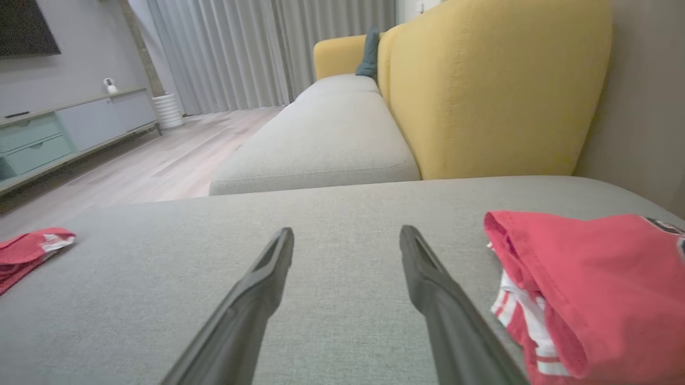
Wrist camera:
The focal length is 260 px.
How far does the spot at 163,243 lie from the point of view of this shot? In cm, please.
37.0
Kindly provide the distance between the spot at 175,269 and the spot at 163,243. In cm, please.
8.0
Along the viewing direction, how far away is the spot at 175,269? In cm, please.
31.6
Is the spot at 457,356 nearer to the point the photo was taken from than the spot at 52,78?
Yep.
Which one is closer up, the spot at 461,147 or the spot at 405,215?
spot at 405,215
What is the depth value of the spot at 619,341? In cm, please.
15.1
